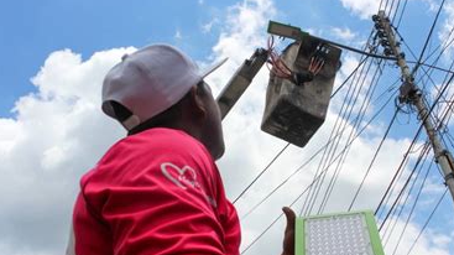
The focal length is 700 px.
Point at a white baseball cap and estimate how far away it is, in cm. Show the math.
Location: (150, 82)
Endpoints: (103, 104), (225, 58)
Size in the image = sqrt((225 - 103)**2 + (104 - 58)**2) = 130 px
True size ~ 26.0 cm
Distance from the camera = focal length * true size / size in the image = 700 * 26.0 / 130 = 140.0 cm
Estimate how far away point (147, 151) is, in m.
1.122
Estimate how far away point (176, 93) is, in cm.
137.7
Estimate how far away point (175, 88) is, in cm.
138.2
